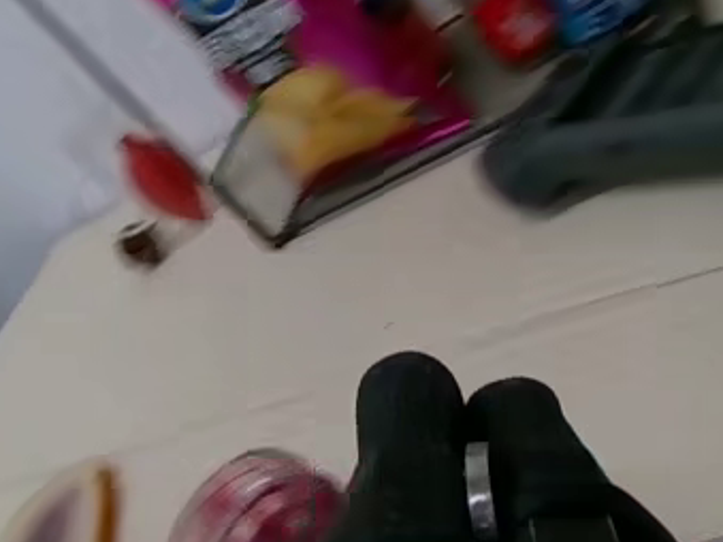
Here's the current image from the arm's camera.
Say whether pixel (393, 171) sits closer to the lens than pixel (480, 269) does. Reply YES or NO. NO.
Does pixel (427, 139) lie beyond 40 inches of the camera? Reply YES or NO. NO.
I'd like the distance from the camera to pixel (199, 18). Tell me briefly. Estimated at 19.9 inches.
Distance to pixel (483, 171) exceeds distance to pixel (585, 476) by how much? Tell me briefly. Estimated 13.4 inches.
What's the distance to pixel (510, 299) from the camera position? Tell me briefly. That's 15.3 inches.
Could you work out the distance between pixel (480, 269) and pixel (199, 18)? Tell me briefly. My estimate is 9.0 inches.
